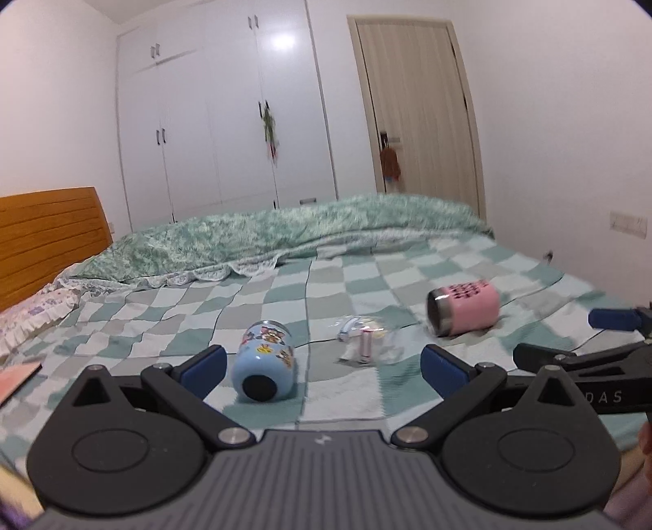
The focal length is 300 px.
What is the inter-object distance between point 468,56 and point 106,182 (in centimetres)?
297.3

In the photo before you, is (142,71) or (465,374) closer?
(465,374)

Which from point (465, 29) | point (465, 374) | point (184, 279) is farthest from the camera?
point (465, 29)

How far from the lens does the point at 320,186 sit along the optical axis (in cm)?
209.9

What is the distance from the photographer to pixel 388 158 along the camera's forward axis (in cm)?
203.8

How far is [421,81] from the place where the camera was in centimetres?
190.4

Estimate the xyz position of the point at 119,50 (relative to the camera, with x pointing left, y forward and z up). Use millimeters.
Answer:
(1788, 1639, 1922)

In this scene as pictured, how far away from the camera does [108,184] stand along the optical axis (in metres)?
1.79

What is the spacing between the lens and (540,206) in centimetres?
155.8

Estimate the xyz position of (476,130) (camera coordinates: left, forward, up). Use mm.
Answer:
(-1197, 2011, 1123)

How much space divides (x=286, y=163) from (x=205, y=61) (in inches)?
42.72

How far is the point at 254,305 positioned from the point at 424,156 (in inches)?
74.64

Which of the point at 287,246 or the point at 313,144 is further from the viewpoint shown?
the point at 313,144

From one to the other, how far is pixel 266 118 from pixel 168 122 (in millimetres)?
783

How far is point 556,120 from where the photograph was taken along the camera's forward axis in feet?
3.91

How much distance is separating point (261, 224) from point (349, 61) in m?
1.61

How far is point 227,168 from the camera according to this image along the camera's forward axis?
2.02 metres

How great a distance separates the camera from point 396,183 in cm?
211.4

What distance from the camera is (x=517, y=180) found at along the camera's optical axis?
1.74 meters

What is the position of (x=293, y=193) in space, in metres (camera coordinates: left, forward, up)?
(0.229, 2.104, 0.554)

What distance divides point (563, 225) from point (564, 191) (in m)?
0.20

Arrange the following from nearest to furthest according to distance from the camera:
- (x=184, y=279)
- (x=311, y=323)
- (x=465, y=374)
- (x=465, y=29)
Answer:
1. (x=465, y=374)
2. (x=311, y=323)
3. (x=184, y=279)
4. (x=465, y=29)

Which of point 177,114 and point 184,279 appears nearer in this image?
point 184,279
